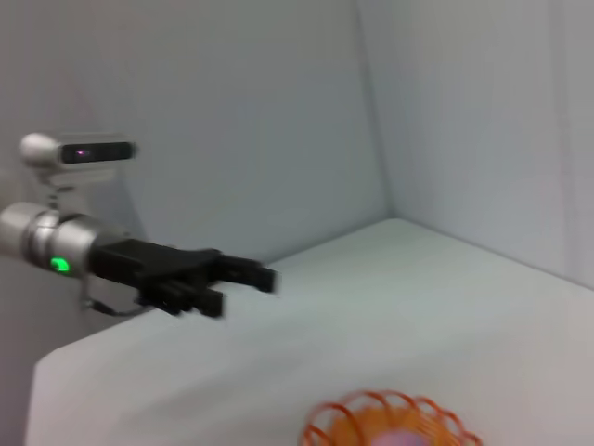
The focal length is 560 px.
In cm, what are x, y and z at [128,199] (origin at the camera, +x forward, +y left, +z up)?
(89.0, 27.5, 3.9)

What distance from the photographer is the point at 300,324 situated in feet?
2.42

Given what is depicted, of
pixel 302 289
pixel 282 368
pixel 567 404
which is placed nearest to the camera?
pixel 567 404

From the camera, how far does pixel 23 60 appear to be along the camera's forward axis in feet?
2.62

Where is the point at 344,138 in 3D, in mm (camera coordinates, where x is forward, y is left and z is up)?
(980, -72, 149)

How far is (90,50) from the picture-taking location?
82.1 centimetres

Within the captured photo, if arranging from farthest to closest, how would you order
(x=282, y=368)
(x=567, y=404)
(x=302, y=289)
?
1. (x=302, y=289)
2. (x=282, y=368)
3. (x=567, y=404)

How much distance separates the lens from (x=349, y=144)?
0.98 m

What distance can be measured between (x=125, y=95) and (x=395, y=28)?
41.3 cm

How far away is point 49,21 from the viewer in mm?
796

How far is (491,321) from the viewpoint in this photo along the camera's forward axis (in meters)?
0.62

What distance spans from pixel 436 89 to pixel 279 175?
0.990 ft

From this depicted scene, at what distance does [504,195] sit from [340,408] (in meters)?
0.35

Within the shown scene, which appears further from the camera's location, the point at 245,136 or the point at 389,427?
the point at 245,136

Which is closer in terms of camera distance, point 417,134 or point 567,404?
point 567,404

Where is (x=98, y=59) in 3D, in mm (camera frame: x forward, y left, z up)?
(826, 298, 241)

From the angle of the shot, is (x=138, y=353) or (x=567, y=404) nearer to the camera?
(x=567, y=404)

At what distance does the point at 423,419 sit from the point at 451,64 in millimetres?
452

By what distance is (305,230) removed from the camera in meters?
1.00

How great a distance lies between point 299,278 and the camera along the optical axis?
2.882ft

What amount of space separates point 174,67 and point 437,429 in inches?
25.29

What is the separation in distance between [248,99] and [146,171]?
19.8 centimetres

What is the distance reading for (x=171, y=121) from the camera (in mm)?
876
